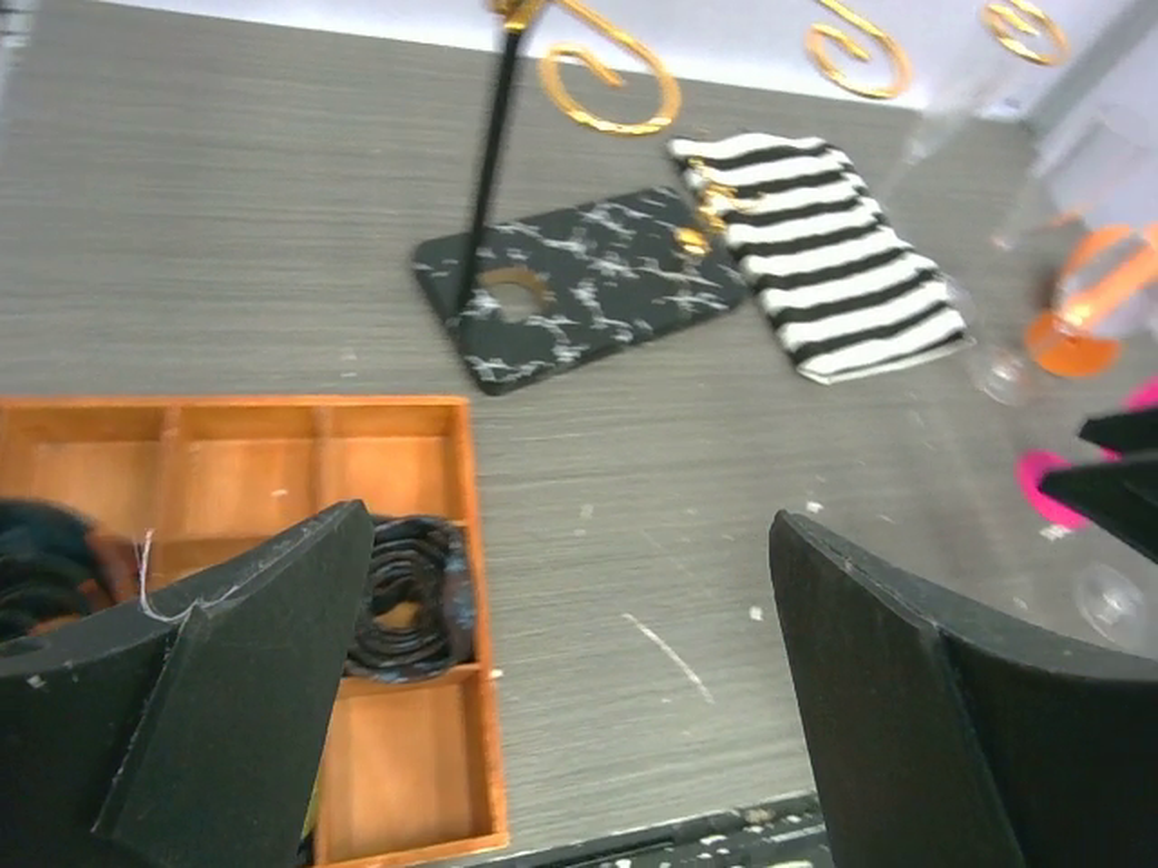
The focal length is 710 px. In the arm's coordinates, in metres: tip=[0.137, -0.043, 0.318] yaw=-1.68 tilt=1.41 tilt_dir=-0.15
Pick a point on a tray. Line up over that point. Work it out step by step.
Tray: pixel (210, 474)
Going straight down, the gripper lands at: (446, 724)
Gap right in the image: about -0.159 m
Gap up in the image: about 0.139 m
Image right, in the arm's axes = (cos(yaw), sin(yaw)) = (cos(-1.68), sin(-1.68)) = (-0.109, -0.994)
Image up, in the arm's axes = (-sin(yaw), cos(yaw)) = (0.994, -0.109)
Move = gap right * image right + gap up * image up = -0.159 * (-0.109, -0.994) + 0.139 * (0.994, -0.109) = (0.155, 0.143) m
New position = tip + move = (0.137, -0.043) + (0.155, 0.143) = (0.292, 0.100) m
Length of the move = sqrt(0.155^2 + 0.143^2) = 0.211 m
Lined up before moving (within 0.02 m)? 0.211 >= 0.02, so no
